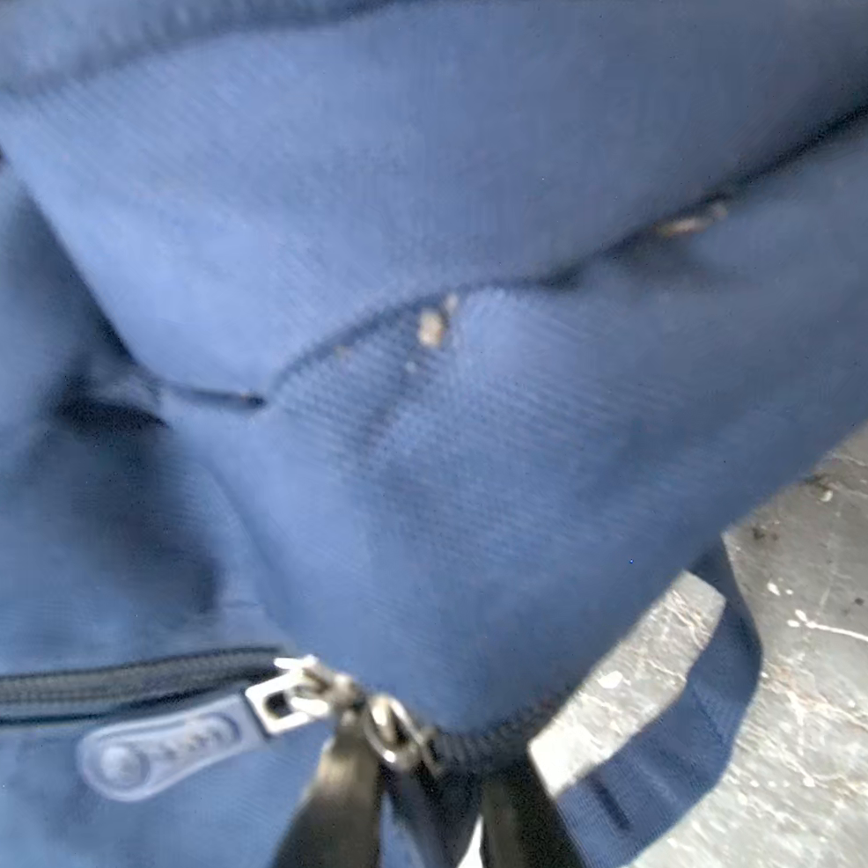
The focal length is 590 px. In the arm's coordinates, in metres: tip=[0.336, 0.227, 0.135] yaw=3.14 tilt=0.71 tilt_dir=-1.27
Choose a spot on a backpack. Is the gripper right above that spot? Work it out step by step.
Backpack: pixel (497, 194)
Spot straight below the gripper: (445, 732)
Offset right in the image: about 0.018 m
Offset up in the image: about 0.058 m
Image right, in the arm's axes = (cos(yaw), sin(yaw)) = (cos(3.14), sin(3.14)) = (-1.000, 0.002)
Image up, in the arm's axes = (-sin(yaw), cos(yaw)) = (-0.002, -1.000)
Move = offset right * image right + offset up * image up = 0.018 * (-1.000, 0.002) + 0.058 * (-0.002, -1.000) = (-0.018, -0.058) m
Goal = tip + move = (0.336, 0.227) + (-0.018, -0.058) = (0.318, 0.169) m
Distance to move = sqrt((-0.018)^2 + (-0.058)^2) = 0.061 m
Lined up (within 0.02 m)? 0.061 >= 0.02, so no
